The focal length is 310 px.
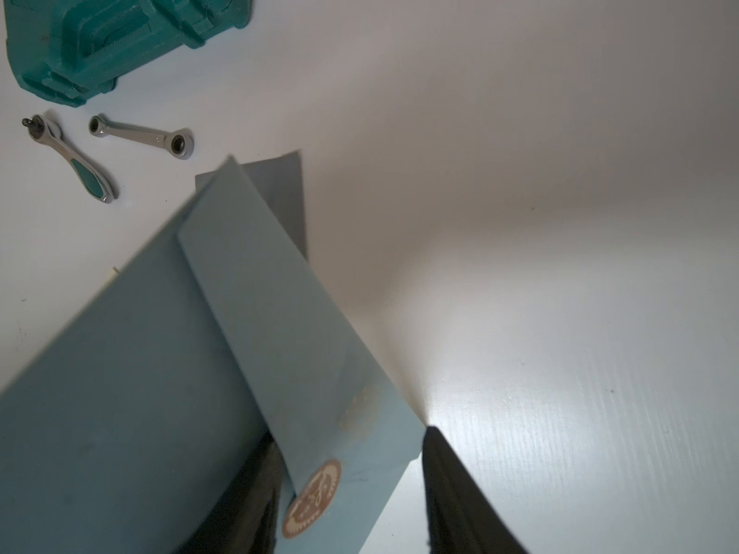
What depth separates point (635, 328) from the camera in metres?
0.19

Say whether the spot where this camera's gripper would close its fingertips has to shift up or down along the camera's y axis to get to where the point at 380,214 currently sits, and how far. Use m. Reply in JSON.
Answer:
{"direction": "up", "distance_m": 0.093}

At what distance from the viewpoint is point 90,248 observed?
0.32 metres

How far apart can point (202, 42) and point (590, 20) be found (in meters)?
0.29

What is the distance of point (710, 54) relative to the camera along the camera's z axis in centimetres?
18.3

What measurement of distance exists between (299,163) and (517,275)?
17.9 centimetres

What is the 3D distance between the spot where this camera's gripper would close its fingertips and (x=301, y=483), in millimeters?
24

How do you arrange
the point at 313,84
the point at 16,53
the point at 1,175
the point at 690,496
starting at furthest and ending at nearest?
the point at 1,175
the point at 16,53
the point at 313,84
the point at 690,496

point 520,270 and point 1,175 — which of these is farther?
point 1,175

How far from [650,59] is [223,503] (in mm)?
281

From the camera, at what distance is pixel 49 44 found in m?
0.26

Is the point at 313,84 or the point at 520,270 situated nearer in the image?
the point at 520,270

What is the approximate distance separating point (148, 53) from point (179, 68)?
0.03m

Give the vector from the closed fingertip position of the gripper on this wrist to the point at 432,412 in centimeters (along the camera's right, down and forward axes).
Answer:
(5.0, 3.9, 12.9)

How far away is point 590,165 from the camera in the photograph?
0.20 metres

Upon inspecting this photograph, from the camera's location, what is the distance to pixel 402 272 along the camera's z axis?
22.8 cm

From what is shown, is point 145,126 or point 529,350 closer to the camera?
point 529,350

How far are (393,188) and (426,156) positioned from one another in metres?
0.03

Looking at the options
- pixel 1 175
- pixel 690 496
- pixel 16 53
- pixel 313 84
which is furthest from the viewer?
pixel 1 175

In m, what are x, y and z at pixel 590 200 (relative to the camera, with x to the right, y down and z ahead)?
(0.133, -0.043, 0.198)

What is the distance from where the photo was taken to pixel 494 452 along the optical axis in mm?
214

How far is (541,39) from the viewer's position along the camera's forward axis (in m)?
0.20

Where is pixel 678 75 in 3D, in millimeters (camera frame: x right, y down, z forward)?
(173, -106, 187)

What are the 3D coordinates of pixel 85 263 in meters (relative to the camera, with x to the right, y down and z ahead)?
(-0.320, -0.014, 0.326)

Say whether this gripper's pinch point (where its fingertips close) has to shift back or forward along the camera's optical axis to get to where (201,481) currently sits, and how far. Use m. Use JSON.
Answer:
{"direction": "back", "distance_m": 0.018}

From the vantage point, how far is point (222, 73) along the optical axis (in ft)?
0.88

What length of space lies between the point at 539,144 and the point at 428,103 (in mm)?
77
